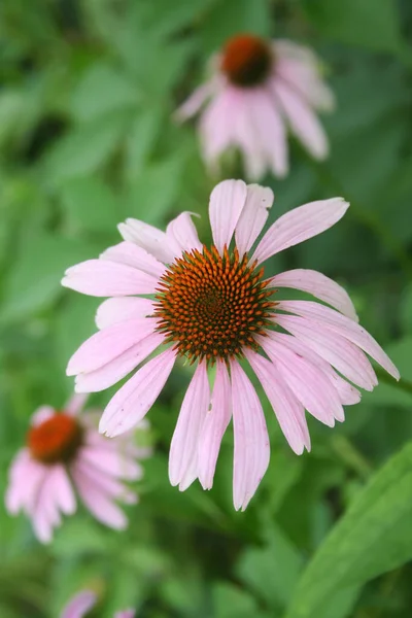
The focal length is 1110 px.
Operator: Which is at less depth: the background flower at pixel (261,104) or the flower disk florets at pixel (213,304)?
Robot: the flower disk florets
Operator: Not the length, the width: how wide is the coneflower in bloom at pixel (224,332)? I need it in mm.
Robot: 86 millimeters
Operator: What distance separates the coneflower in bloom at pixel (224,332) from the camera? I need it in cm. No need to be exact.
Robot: 30 centimeters
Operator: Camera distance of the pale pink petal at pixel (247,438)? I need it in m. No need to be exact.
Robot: 0.28 meters
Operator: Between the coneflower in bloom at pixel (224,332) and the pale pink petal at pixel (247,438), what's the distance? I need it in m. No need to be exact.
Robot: 0.03 meters
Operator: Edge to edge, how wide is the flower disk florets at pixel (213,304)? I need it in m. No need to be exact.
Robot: 0.03 meters
